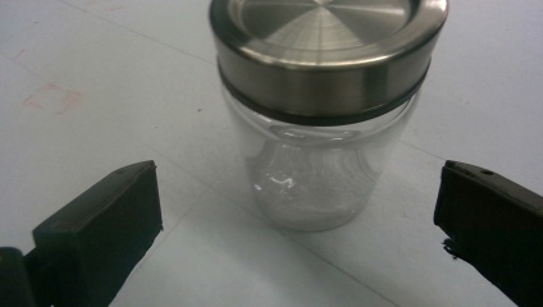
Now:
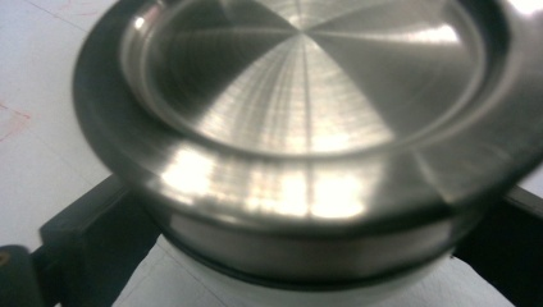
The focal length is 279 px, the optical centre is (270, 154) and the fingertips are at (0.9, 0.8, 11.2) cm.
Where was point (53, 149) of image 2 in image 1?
[106, 118]
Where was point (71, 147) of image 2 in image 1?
[123, 117]
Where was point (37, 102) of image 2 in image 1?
[84, 83]
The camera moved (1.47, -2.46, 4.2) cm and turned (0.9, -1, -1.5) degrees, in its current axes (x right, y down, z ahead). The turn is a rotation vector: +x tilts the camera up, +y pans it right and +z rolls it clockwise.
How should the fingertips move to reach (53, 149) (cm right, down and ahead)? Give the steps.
Same point in image 1: (106, 118)
Lens distortion: small
With the camera's turn undone = (106, 118) rotated by (-0.9, 1, 1.5) degrees = (114, 119)
Parallax in x = 114 − 53 = 61 px
Pixels from centre = 114 − 270 = -156 px
Depth = (focal length × move right − pixels from centre × move ahead) ÷ parallax = (279 × 1.47 − (-156) × 4.2) ÷ 61 = (410.13 − (-655.2)) ÷ 61 = 1065.33 ÷ 61 = 17.5 cm
Right of the camera ≈ -13.8 cm
Down from the camera ≈ -0.3 cm
From the fingertips = (right, down, depth) − fingertips = (-13.8, -0.3, 17.5) − (0.9, 0.8, 11.2) = (-14.7, -1.1, 6.3) cm
Between the fingers? no
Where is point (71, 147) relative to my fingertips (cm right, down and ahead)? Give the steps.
Same point in image 1: (123, 117)
Lens distortion: small
With the camera's turn undone = (123, 117) rotated by (-0.9, 1, 1.5) degrees = (130, 118)
Parallax in x = 130 − 71 = 59 px
Pixels from centre = 130 − 270 = -140 px
Depth = (focal length × move right − pixels from centre × move ahead) ÷ parallax = (279 × 1.47 − (-140) × 4.2) ÷ 59 = (410.13 − (-588)) ÷ 59 = 998.13 ÷ 59 = 16.9 cm
Right of the camera = (x − centre x) × depth ÷ focal length = (71 − 270) × 16.9 ÷ 279 = -12.1 cm
Down from the camera = (y − centre y) × depth ÷ focal length = (147 − 154) × 16.9 ÷ 279 = -0.4 cm
From the fingertips = (right, down, depth) − fingertips = (-12.1, -0.4, 16.9) − (0.9, 0.8, 11.2) = (-13.0, -1.2, 5.7) cm
Between the fingers? no
